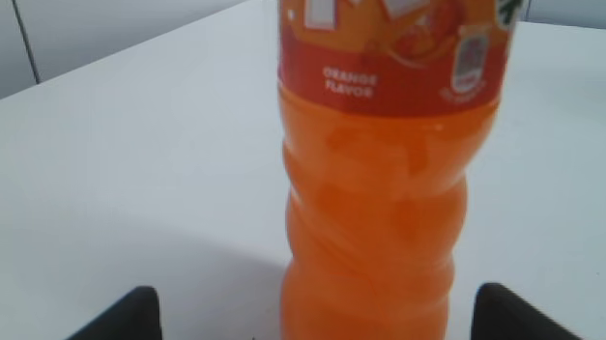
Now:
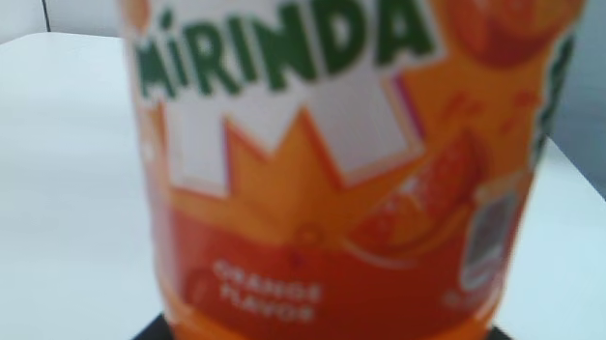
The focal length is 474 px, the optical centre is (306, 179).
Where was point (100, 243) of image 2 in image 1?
hidden
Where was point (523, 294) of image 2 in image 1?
out of view
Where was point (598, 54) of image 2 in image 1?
out of view
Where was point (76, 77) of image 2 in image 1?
hidden
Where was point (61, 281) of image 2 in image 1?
hidden
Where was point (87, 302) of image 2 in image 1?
hidden
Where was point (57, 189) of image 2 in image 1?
hidden
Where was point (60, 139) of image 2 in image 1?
hidden
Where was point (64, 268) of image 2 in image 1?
hidden
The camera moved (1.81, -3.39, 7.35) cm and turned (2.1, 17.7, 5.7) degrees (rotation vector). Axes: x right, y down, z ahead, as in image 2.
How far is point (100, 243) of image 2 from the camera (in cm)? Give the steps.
Match in image 1: hidden, so can't triangulate
Depth ≈ 26.9 cm
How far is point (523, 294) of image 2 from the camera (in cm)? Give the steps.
Match in image 1: out of view, so can't triangulate
Depth ≈ 26.2 cm
